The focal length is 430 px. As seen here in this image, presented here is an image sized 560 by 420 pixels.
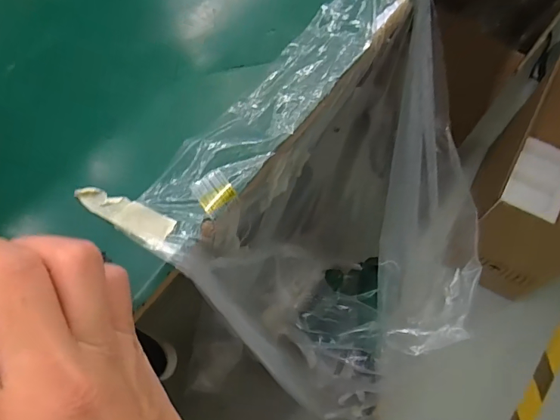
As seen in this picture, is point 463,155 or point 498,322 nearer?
point 498,322

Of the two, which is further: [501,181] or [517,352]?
[517,352]

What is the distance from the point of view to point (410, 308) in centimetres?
54.4

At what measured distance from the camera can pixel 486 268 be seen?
2.968 ft

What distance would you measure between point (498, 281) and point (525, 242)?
0.124m

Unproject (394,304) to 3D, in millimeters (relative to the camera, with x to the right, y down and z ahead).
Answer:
(146, 124, 548)

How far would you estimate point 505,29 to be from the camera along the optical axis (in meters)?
0.972

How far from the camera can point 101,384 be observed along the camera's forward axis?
0.437ft

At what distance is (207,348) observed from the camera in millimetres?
766

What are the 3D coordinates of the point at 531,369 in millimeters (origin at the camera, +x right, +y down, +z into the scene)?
(528, 342, 894)

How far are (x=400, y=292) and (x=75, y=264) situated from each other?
0.470 metres

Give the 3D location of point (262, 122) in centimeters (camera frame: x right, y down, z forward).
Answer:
(-1.2, -5.1, 26.2)

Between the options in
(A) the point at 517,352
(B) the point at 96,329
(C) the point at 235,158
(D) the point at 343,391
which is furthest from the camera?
(A) the point at 517,352

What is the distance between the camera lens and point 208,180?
24.2 centimetres

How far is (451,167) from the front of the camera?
475 mm

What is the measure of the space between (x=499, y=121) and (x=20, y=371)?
3.702 feet

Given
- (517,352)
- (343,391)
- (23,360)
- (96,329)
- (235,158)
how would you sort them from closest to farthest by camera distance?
(23,360), (96,329), (235,158), (343,391), (517,352)

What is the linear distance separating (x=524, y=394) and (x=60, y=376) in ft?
3.287

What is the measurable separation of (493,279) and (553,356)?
0.760ft

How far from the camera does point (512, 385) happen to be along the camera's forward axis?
879mm

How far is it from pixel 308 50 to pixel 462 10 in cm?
88.4

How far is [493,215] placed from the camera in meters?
0.786

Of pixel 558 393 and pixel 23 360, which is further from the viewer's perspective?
pixel 558 393
